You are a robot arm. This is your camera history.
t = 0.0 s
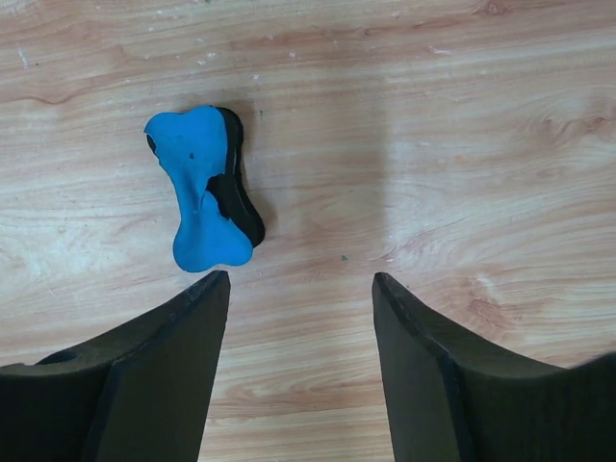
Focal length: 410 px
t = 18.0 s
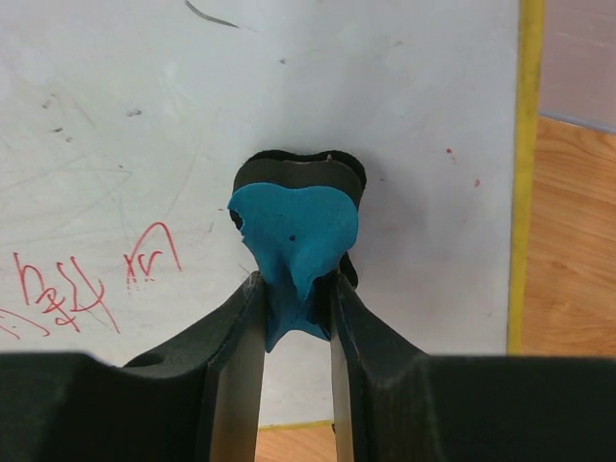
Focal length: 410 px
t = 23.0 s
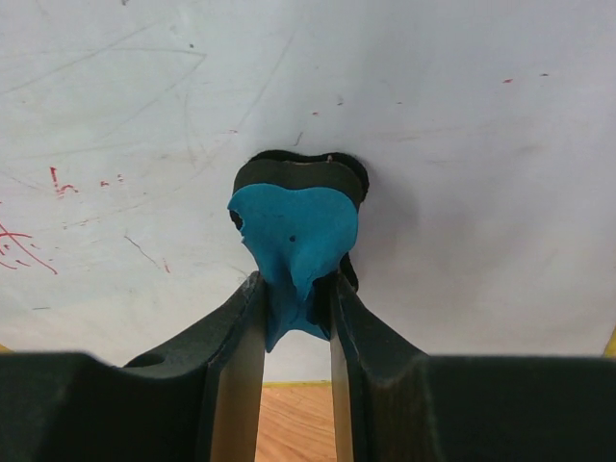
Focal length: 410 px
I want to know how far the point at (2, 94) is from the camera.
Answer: 11.8 centimeters.
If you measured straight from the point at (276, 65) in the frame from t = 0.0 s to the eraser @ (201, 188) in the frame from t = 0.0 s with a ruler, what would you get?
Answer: 6.5 centimeters.
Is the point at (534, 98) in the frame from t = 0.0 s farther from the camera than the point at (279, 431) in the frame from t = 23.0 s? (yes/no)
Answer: No.
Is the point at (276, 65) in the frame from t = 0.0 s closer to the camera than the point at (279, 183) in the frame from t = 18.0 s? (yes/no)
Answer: No.
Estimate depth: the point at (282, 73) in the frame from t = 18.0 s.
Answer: 11.5 centimeters.
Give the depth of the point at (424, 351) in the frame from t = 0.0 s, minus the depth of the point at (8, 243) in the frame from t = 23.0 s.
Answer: -9.1 centimeters.
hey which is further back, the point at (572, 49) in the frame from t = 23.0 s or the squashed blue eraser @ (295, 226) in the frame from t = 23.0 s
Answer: The squashed blue eraser @ (295, 226) in the frame from t = 23.0 s.
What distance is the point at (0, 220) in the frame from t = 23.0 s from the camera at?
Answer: 16.3 centimeters.
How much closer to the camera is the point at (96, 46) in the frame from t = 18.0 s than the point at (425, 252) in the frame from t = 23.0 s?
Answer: 3.6 centimeters.
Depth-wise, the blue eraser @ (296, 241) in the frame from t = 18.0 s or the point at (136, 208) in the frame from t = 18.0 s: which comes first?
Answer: The blue eraser @ (296, 241) in the frame from t = 18.0 s.
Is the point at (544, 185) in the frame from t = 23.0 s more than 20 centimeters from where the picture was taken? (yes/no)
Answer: No.
